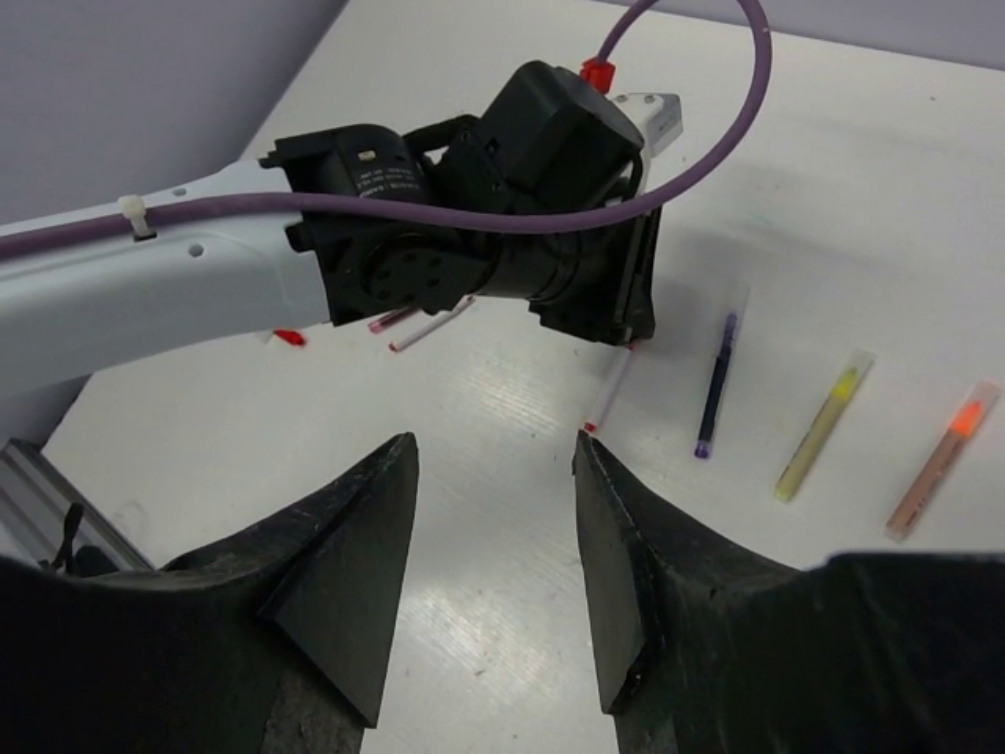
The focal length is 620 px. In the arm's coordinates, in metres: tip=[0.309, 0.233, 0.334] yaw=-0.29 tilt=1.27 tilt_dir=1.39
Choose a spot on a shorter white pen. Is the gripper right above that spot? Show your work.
Shorter white pen: pixel (402, 344)
Spot straight below the gripper: (664, 558)
Offset right in the image ≈ -0.216 m
Offset up in the image ≈ 0.190 m
Image right, in the arm's axes = (cos(yaw), sin(yaw)) = (cos(-0.29), sin(-0.29)) = (0.958, -0.286)
Image up, in the arm's axes = (-sin(yaw), cos(yaw)) = (0.286, 0.958)
Move = offset right × image right + offset up × image up = -0.216 × (0.958, -0.286) + 0.190 × (0.286, 0.958) = (-0.153, 0.244) m
Target = tip + move = (0.309, 0.233) + (-0.153, 0.244) = (0.156, 0.477) m
Distance to move = √((-0.153)² + 0.244²) = 0.288 m
Lined up (within 0.02 m)? 0.288 ≥ 0.02, so no
